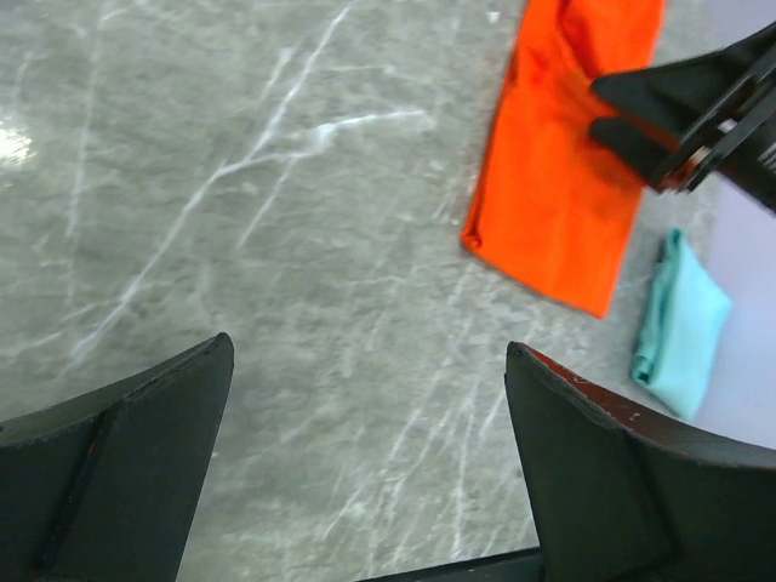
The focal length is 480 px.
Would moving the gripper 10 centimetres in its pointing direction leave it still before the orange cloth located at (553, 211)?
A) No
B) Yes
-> B)
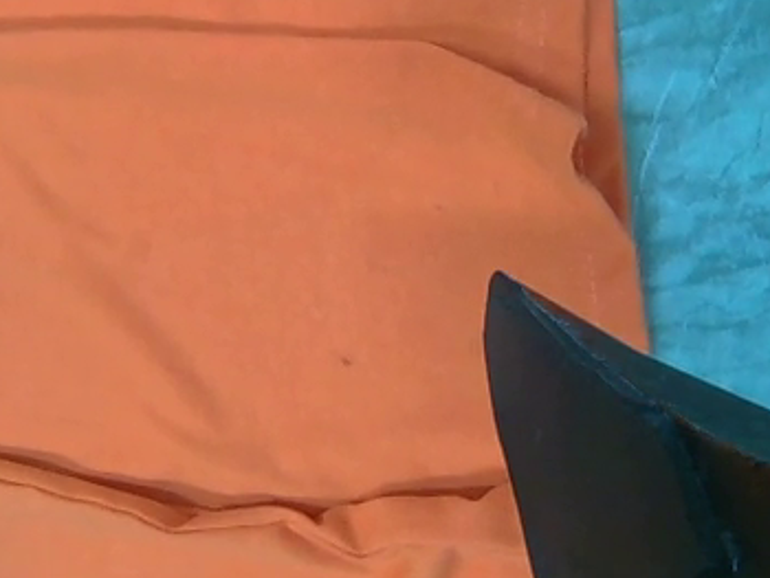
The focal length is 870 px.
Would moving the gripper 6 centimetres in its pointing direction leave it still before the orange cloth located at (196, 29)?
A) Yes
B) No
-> A)
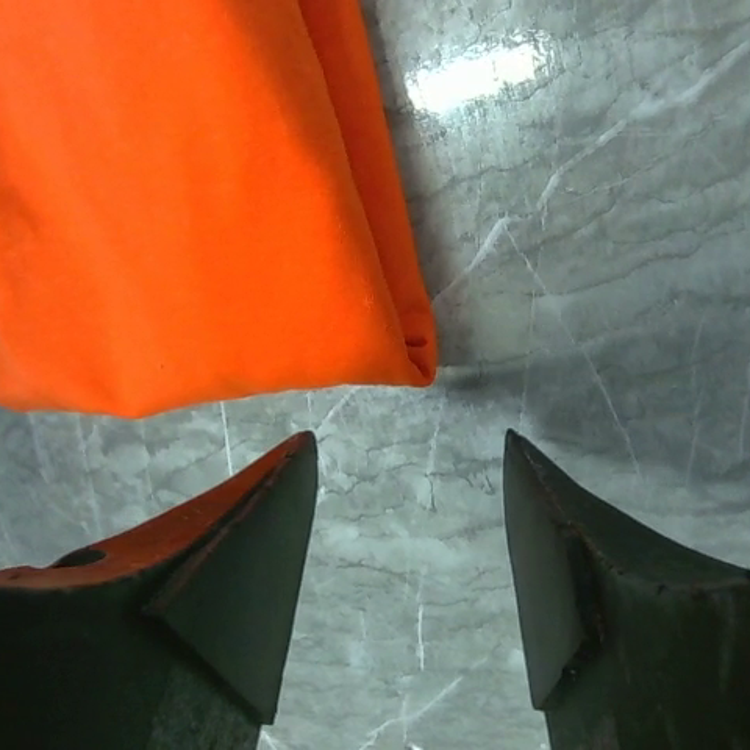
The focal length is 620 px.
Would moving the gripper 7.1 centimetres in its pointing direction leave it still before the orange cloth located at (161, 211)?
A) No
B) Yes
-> A)
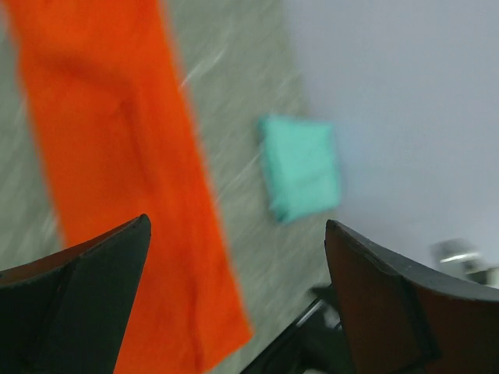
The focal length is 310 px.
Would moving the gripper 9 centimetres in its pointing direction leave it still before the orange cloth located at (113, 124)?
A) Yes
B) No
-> A)
